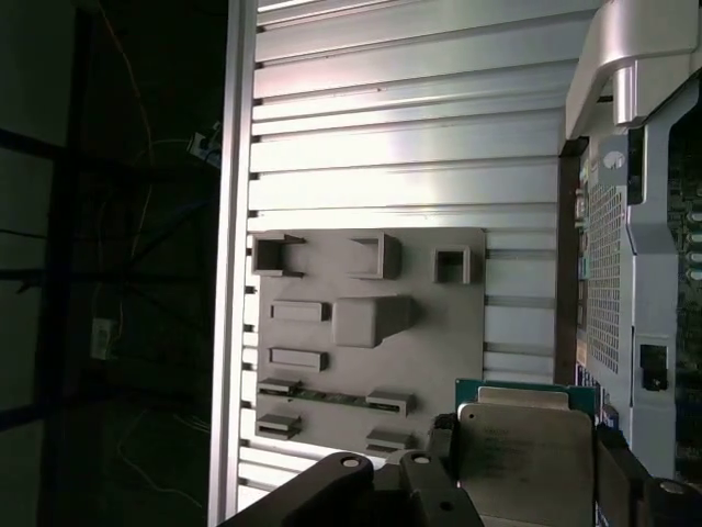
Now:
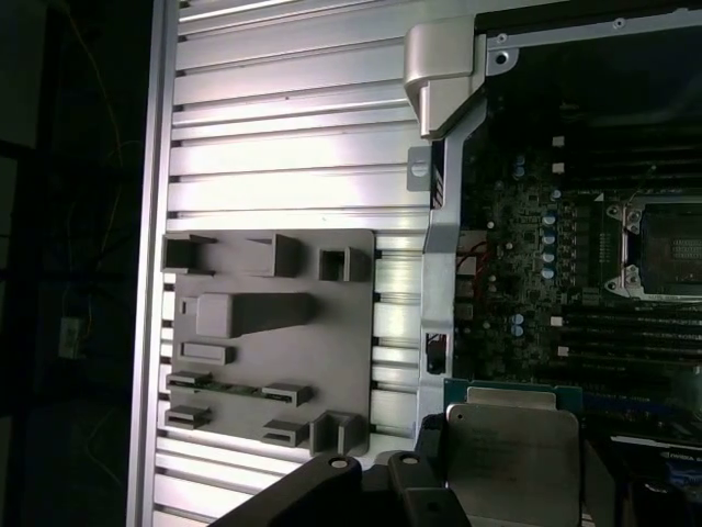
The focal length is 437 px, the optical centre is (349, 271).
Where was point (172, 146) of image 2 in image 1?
[252, 142]
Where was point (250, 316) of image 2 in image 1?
[383, 323]
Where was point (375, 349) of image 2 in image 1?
[487, 355]
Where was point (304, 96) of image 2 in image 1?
[401, 86]
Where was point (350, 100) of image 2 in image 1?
[453, 90]
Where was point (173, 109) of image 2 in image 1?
[253, 103]
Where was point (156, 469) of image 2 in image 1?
[238, 480]
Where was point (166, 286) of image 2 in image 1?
[247, 288]
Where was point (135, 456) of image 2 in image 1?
[216, 466]
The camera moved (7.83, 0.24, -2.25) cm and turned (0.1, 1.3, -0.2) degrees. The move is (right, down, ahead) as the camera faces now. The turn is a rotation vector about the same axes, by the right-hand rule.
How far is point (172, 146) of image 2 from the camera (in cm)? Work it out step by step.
In image 1: (252, 142)
Lens distortion: small
Corrected for the turn = (252, 142) rotated by (-0.1, -1.3, 0.2) degrees = (242, 142)
Parallax in x = 242 - 172 = 70 px
Pixels from centre = 242 - 349 = -107 px
Depth = (focal length · move right - pixels from centre · move ahead) / parallax = (437 · 7.83 - (-107) · (-2.25)) / 70 = (3421.71 - 240.75) / 70 = 3180.96 / 70 = 45.4 cm
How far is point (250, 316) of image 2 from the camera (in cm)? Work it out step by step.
In image 1: (383, 323)
Lens distortion: small
Corrected for the turn = (383, 323) rotated by (-0.1, -1.3, 0.2) degrees = (373, 324)
Parallax in x = 373 - 250 = 123 px
Pixels from centre = 373 - 349 = 24 px
Depth = (focal length · move right - pixels from centre · move ahead) / parallax = (437 · 7.83 - 24 · (-2.25)) / 123 = (3421.71 - (-54)) / 123 = 3475.71 / 123 = 28.3 cm
